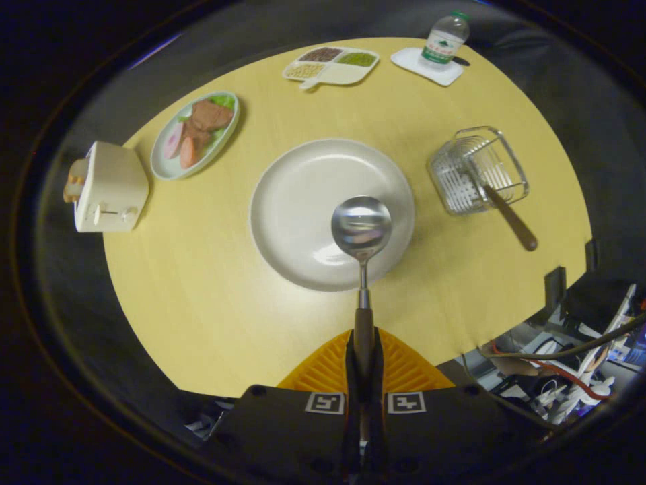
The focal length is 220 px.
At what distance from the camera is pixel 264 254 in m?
0.266

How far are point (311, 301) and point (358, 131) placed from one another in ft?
0.939

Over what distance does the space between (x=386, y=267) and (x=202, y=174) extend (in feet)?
1.086

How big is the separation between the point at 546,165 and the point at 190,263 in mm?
677

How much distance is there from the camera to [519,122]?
24.0 centimetres

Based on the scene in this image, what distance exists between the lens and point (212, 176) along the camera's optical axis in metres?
0.312

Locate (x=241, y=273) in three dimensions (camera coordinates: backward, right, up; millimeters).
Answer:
(-303, -120, -50)

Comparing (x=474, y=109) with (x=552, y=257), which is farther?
(x=474, y=109)

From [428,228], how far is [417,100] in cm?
26.2

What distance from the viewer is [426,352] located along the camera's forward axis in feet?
0.855

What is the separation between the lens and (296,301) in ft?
0.955

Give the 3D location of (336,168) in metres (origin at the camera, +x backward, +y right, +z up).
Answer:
(-0.276, 0.014, 0.112)

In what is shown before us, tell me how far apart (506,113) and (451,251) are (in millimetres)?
367

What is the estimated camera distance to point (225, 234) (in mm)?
307

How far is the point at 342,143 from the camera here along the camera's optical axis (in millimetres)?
257

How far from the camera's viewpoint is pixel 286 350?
29.3cm

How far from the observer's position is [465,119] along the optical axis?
262 millimetres

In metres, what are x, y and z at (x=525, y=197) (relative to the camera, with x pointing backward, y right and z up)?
(-0.240, 0.322, 0.092)

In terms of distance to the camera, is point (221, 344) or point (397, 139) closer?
point (397, 139)

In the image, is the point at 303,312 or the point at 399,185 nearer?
the point at 399,185

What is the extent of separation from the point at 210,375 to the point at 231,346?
0.437 feet
